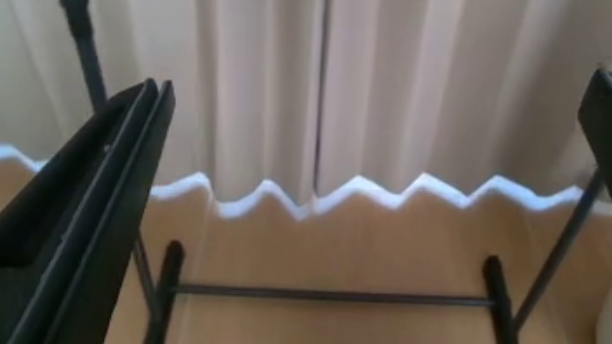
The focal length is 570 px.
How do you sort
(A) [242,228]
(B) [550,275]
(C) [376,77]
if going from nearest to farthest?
(B) [550,275] → (C) [376,77] → (A) [242,228]

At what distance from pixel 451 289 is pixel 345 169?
0.38 m

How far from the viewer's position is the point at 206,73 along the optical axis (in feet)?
4.01

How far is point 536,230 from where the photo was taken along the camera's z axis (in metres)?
1.48

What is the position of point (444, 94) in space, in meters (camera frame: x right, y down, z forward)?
(0.322, -0.183, 1.313)

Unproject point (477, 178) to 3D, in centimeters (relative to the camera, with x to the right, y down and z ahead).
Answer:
(43.8, 1.1, 145.9)

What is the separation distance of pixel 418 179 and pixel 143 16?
80.1 centimetres

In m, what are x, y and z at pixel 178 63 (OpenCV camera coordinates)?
(-0.270, -0.235, 1.220)

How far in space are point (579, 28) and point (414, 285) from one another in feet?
2.23

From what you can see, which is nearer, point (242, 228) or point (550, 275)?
point (550, 275)

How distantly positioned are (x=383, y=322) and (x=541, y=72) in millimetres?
666

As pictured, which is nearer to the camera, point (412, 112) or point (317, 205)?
point (412, 112)

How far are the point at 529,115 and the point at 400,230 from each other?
425 millimetres

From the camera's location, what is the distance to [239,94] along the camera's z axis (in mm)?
1256

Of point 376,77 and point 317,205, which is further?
point 317,205

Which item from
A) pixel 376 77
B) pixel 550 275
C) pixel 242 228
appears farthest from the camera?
pixel 242 228

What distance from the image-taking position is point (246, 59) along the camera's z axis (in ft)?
3.92

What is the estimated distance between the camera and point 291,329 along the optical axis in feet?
4.21

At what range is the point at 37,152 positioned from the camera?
150.2cm

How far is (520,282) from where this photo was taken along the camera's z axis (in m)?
1.38

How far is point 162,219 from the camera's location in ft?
4.81

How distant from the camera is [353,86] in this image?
123.7cm

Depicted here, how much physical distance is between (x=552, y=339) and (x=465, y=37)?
2.278 feet
